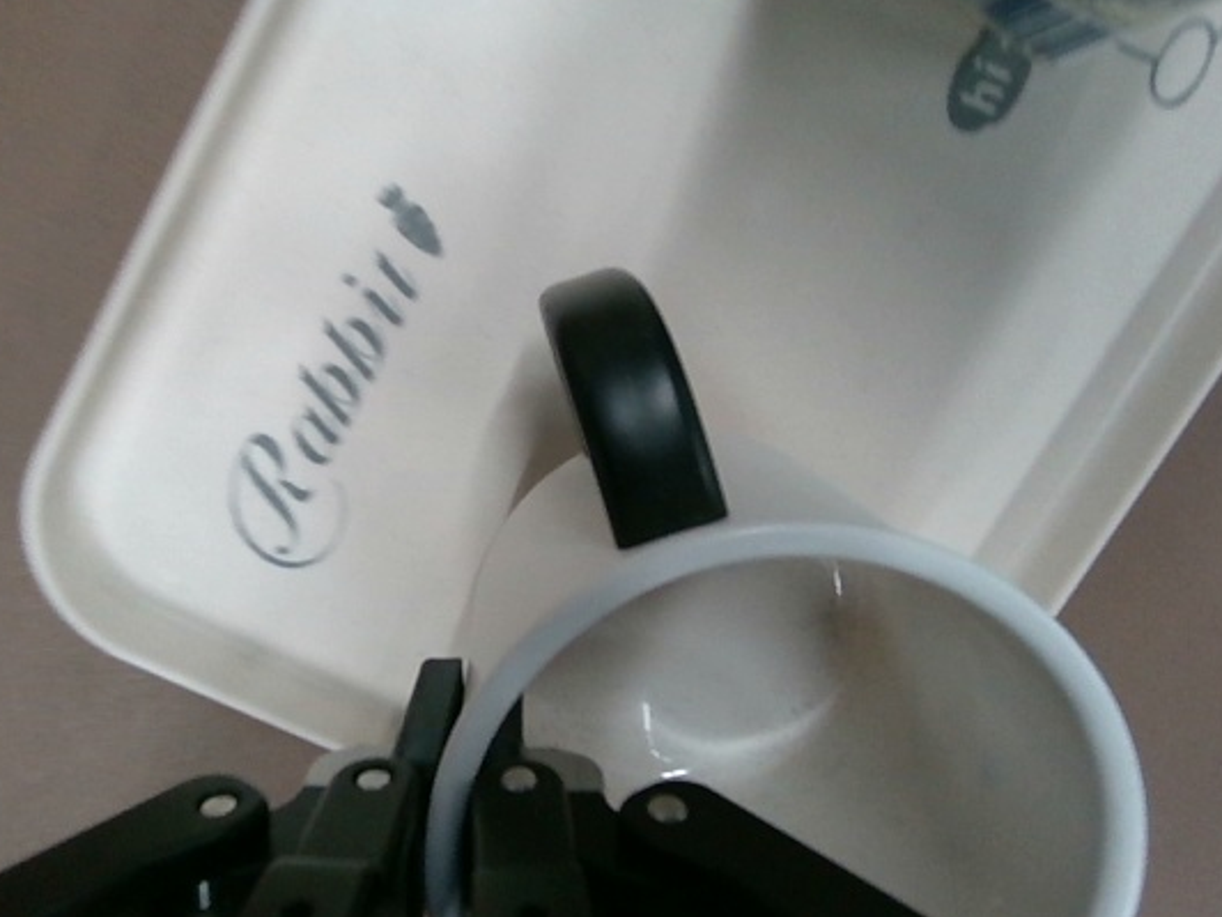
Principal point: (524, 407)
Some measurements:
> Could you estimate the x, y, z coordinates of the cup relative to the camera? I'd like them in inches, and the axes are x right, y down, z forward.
(2.0, 2.1, 7.9)
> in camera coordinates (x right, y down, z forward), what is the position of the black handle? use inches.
(0.5, -0.4, 4.8)
